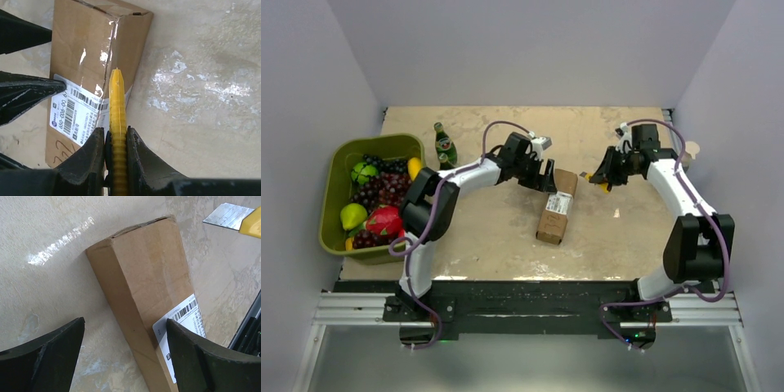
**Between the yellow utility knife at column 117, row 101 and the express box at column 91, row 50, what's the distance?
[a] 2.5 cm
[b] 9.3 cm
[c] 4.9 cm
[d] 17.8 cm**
[b] 9.3 cm

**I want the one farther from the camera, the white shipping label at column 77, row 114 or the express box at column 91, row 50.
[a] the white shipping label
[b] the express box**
[a] the white shipping label

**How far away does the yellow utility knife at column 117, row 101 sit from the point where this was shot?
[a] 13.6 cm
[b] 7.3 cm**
[a] 13.6 cm

